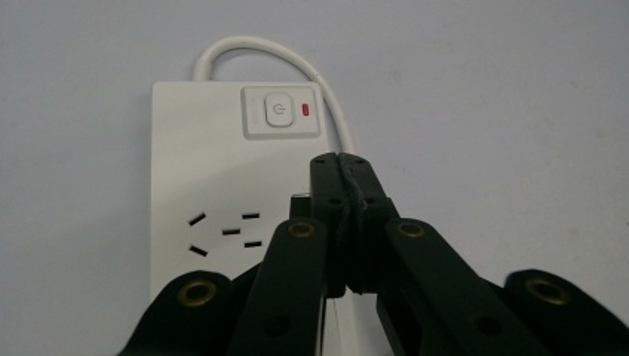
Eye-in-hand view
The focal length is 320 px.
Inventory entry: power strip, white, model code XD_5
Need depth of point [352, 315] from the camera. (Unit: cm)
Around 14.4 centimeters.

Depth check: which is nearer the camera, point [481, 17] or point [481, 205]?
Point [481, 205].

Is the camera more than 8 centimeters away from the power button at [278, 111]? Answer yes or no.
Yes.

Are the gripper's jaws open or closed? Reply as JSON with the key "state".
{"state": "closed"}

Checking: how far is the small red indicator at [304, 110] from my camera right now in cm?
Around 16.7 centimeters.

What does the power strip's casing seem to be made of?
It seems to be made of plastic.

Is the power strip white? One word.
Yes

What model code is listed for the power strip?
The listed model code is XD_5.

